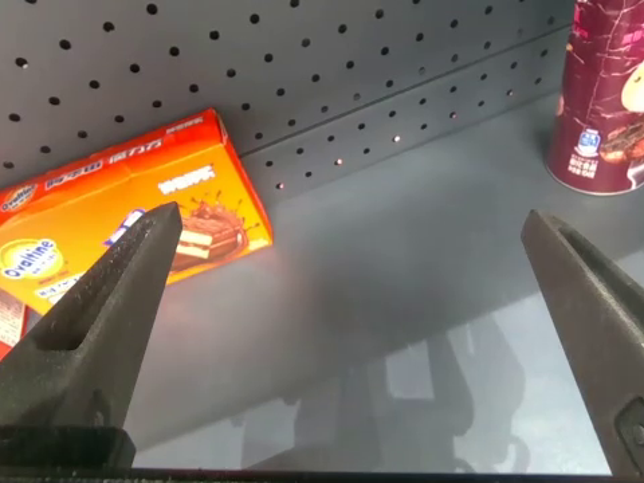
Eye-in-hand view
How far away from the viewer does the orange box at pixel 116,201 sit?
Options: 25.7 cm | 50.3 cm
25.7 cm
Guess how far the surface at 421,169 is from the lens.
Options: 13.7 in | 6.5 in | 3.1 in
13.7 in
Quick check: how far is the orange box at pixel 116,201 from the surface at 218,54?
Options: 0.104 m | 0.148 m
0.104 m
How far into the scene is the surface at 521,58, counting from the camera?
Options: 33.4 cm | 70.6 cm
33.4 cm
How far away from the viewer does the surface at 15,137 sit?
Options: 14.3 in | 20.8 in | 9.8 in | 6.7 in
9.8 in
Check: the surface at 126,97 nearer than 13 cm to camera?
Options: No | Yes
No
